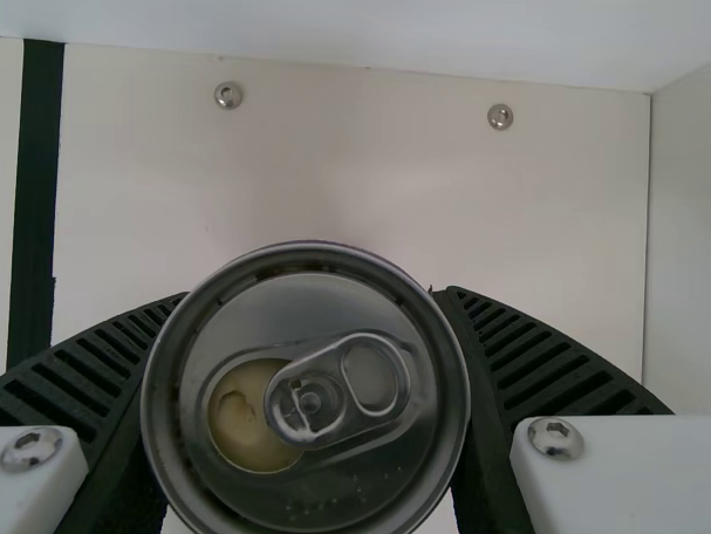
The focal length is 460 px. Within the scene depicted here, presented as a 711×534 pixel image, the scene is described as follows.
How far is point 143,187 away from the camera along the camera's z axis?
0.22m

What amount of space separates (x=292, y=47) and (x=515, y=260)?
15.1cm

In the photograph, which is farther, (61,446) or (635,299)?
(635,299)

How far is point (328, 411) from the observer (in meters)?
0.07

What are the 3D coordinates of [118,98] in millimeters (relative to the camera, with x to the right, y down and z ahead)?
(-113, -81, 219)

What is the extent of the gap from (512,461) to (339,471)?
2.7 centimetres

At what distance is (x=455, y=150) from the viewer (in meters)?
0.23

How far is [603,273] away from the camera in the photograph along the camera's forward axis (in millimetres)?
238

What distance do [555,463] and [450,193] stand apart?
18.4 cm

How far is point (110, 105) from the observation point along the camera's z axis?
219 millimetres

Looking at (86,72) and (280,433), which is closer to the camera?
(280,433)

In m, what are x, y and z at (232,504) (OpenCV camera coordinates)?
(-0.020, 0.038, 0.073)

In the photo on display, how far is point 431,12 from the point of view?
18.5 cm

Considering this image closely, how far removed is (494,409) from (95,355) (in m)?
0.07

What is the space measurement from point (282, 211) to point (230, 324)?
0.15m

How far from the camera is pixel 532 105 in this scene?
23.7 cm

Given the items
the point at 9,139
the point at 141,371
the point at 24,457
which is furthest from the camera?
the point at 9,139

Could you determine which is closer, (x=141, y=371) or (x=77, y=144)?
(x=141, y=371)

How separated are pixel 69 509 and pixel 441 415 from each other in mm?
56

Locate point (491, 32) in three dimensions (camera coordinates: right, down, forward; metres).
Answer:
(0.058, -0.100, 0.197)

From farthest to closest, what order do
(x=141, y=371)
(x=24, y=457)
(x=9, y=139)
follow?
(x=9, y=139)
(x=141, y=371)
(x=24, y=457)

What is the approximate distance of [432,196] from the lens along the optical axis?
0.23 m

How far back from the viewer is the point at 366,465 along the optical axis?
7.5cm
